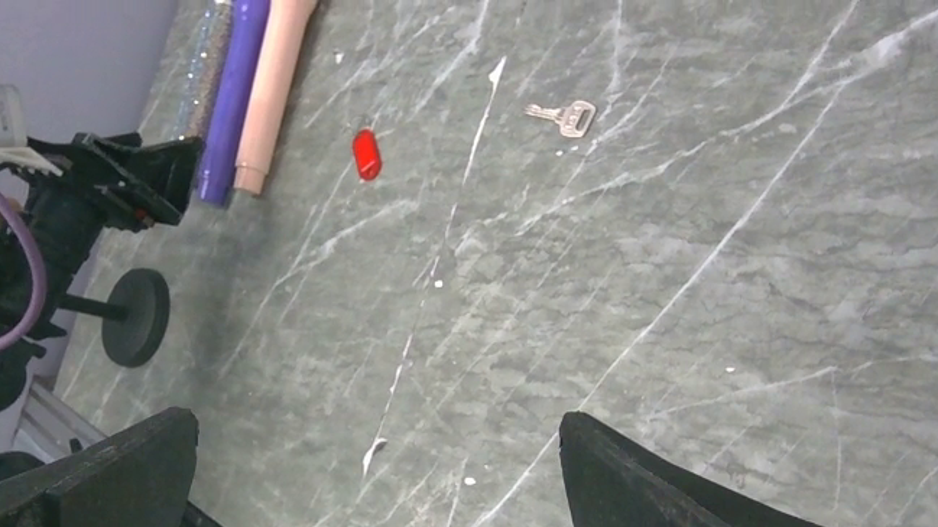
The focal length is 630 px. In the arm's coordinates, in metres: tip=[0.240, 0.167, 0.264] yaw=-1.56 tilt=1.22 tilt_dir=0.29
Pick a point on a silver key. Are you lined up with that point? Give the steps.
Silver key: pixel (573, 116)
Going straight down, the gripper lands at: (665, 470)
Gap right in the picture ~ -0.033 m
Gap up in the picture ~ 0.235 m
Picture right, in the arm's axes = (cos(yaw), sin(yaw)) = (cos(-1.56), sin(-1.56)) = (0.011, -1.000)
Picture up, in the arm's axes = (-sin(yaw), cos(yaw)) = (1.000, 0.011)
Move = gap right * picture right + gap up * picture up = -0.033 * (0.011, -1.000) + 0.235 * (1.000, 0.011) = (0.235, 0.036) m
New position = tip + move = (0.240, 0.167) + (0.235, 0.036) = (0.475, 0.203) m
Length of the move = sqrt(0.235**2 + 0.036**2) = 0.238 m
Lined up (within 0.02 m)? 0.238 >= 0.02, so no
